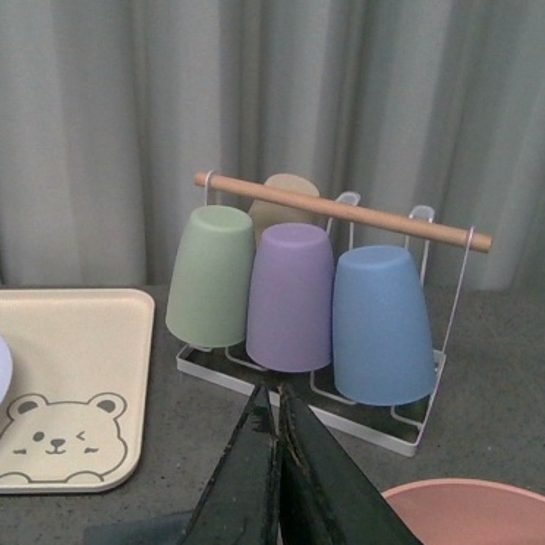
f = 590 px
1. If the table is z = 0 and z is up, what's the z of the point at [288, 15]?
Relative to the table, the height of the point at [288, 15] is 30.0 cm.
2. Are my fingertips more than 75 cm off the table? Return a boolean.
False
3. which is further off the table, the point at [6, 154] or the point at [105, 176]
Of the point at [6, 154] and the point at [105, 176], the point at [6, 154] is higher.
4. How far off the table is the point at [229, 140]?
Measured up from the table, the point at [229, 140] is at 17.7 cm.
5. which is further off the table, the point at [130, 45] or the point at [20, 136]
The one that's higher is the point at [130, 45].
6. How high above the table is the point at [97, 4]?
Relative to the table, the height of the point at [97, 4] is 31.4 cm.
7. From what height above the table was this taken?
The lens's height over the table is 36.8 cm.
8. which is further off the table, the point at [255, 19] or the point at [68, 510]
The one that's higher is the point at [255, 19].
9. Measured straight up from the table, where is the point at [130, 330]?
Relative to the table, the height of the point at [130, 330] is 0.0 cm.
